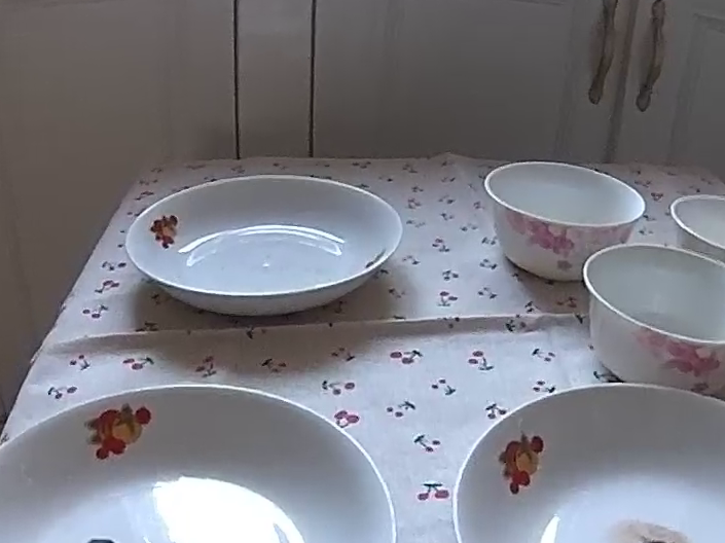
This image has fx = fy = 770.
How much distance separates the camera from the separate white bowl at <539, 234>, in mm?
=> 480 millimetres.
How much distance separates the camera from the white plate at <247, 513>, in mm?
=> 322 millimetres.
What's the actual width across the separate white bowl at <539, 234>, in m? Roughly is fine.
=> Approximately 0.09 metres.
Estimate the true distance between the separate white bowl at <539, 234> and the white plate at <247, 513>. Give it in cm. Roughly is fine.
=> That's roughly 27 centimetres.
